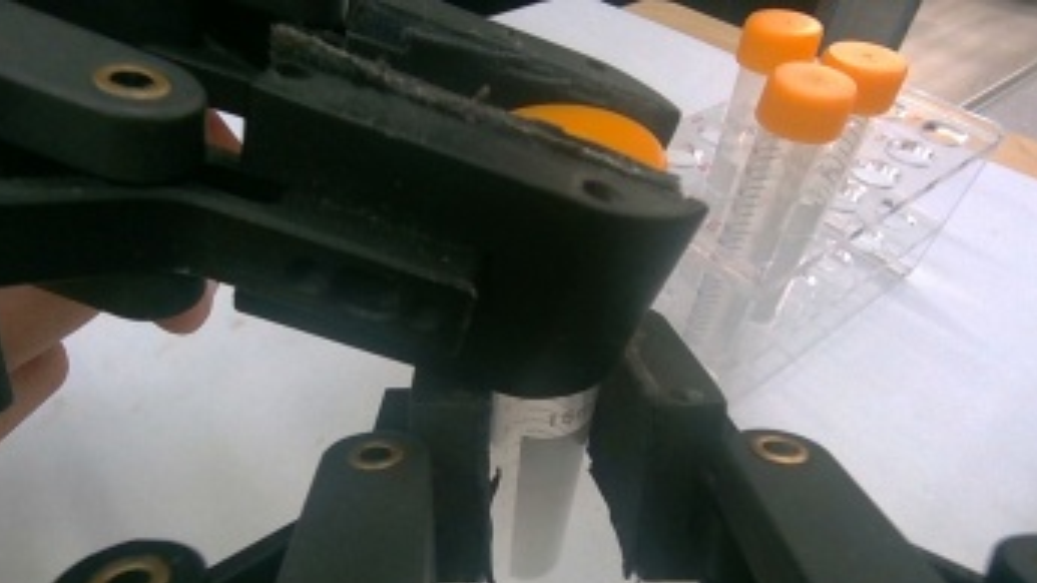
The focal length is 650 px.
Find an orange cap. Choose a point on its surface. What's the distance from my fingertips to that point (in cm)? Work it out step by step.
Where the fingertips would meet: pixel (543, 410), depth ≈ 11.2 cm
Orange cap: pixel (876, 67), depth ≈ 16.1 cm
Forward = object depth − fingertip depth = 16.1 − 11.2 = 4.9 cm
Right of the fingertips ≈ 8.7 cm
Down from the fingertips ≈ -8.1 cm
Total distance = √(forward² + right² + down²) = √(4.9² + 8.7² + (-8.1)²) = 12.9 cm
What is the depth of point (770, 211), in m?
0.176
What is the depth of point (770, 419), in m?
0.239
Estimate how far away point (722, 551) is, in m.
0.085
